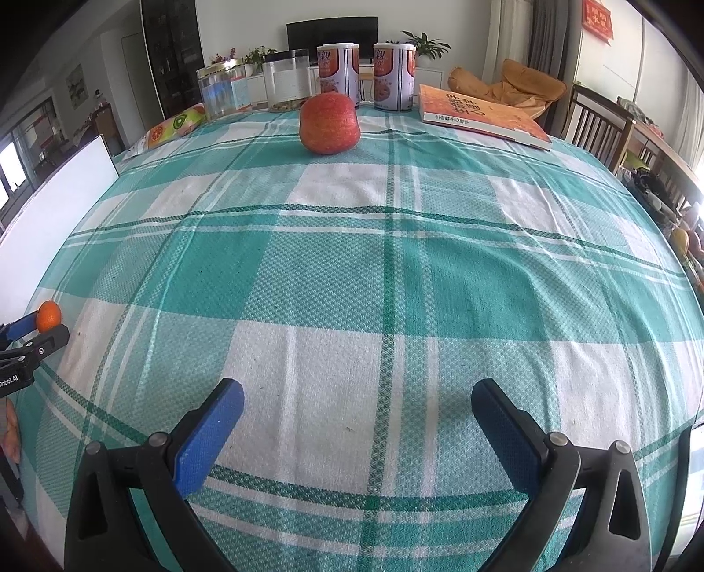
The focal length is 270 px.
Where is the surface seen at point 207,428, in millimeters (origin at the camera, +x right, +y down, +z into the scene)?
(-50, 42, 74)

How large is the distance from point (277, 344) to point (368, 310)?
4.9cm

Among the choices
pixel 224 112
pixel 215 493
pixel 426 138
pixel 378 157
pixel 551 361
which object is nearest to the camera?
pixel 215 493

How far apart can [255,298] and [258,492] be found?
100 millimetres

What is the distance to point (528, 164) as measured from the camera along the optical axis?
24.8 cm

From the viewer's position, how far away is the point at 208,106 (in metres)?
0.348

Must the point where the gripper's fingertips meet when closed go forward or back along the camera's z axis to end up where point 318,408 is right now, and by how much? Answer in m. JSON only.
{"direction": "back", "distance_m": 0.020}

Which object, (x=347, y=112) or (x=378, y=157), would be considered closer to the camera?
(x=347, y=112)

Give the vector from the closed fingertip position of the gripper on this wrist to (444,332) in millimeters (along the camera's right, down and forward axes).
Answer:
(43, -22, 1)

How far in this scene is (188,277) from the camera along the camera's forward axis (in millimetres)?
155

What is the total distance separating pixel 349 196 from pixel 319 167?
0.202 feet

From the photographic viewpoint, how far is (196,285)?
0.494ft

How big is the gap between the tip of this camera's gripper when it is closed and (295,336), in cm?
3.7

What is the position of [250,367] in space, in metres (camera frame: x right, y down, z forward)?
(-0.051, 0.031, 0.120)

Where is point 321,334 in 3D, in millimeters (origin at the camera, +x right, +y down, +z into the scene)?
(-17, 15, 131)

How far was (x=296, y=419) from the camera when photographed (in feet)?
0.350

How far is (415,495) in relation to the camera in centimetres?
8.7

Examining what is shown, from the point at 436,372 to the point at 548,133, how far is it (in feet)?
8.271

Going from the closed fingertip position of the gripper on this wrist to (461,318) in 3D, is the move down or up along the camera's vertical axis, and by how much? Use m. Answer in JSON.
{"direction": "up", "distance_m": 0.028}

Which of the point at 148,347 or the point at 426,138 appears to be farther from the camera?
the point at 426,138

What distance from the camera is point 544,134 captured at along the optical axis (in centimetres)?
28.2

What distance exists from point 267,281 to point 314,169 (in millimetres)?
133

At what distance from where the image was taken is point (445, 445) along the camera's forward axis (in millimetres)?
98

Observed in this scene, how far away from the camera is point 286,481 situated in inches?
3.57

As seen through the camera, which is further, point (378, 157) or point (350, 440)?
point (378, 157)

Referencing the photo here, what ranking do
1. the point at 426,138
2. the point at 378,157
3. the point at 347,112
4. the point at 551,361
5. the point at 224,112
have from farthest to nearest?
the point at 224,112, the point at 426,138, the point at 378,157, the point at 347,112, the point at 551,361

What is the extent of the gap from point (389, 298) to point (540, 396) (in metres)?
0.095
